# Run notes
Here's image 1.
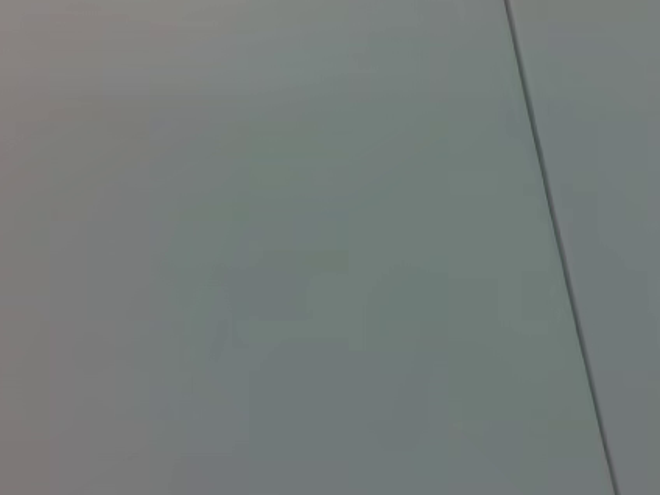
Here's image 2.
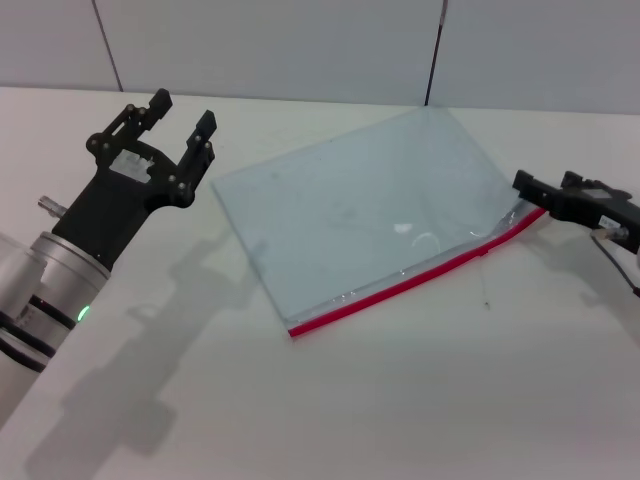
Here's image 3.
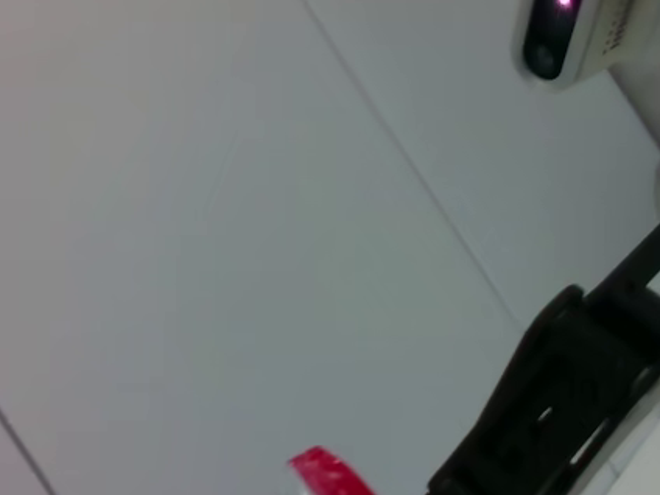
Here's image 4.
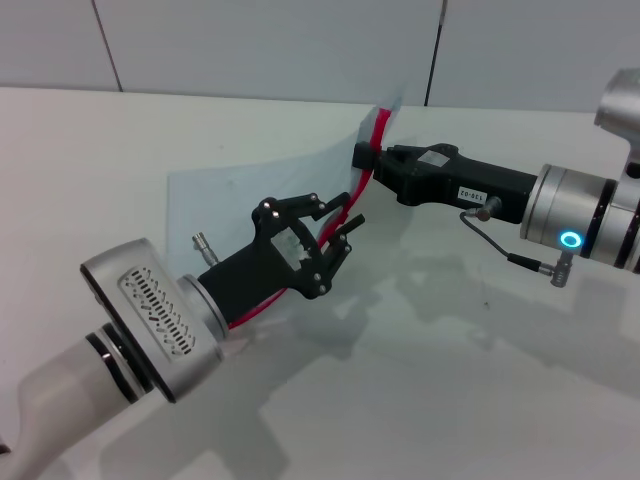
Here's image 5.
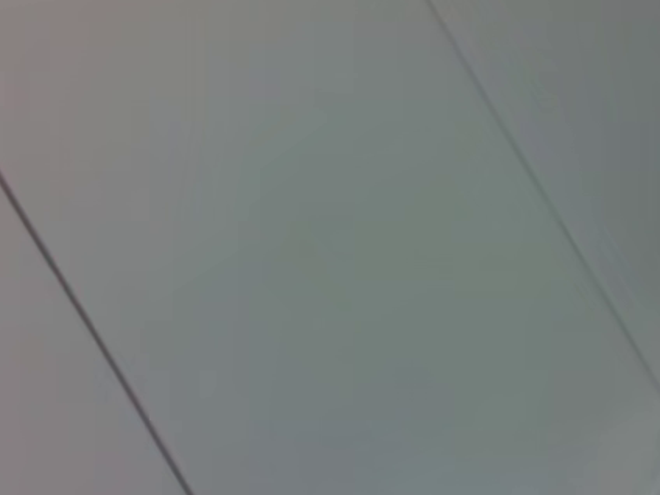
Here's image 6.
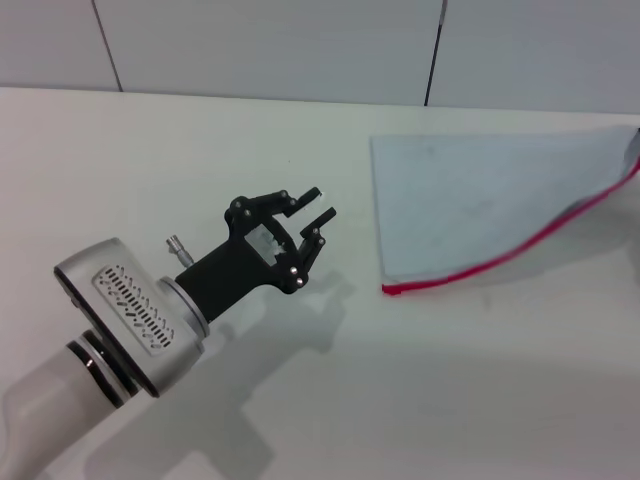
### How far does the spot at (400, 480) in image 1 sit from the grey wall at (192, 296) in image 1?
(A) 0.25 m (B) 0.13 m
(B)

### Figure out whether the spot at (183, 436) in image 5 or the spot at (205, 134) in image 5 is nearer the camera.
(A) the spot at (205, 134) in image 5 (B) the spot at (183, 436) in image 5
(B)

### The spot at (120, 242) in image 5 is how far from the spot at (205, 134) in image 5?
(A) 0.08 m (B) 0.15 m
(A)

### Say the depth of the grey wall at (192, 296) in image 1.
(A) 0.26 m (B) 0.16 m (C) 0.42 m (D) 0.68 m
(C)

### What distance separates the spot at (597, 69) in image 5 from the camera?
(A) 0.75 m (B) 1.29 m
(A)

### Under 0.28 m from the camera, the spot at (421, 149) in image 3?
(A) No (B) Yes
(A)

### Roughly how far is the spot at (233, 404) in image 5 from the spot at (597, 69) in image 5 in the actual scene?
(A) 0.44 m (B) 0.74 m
(A)

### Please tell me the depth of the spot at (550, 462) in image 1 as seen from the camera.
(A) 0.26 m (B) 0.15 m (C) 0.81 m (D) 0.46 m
(D)

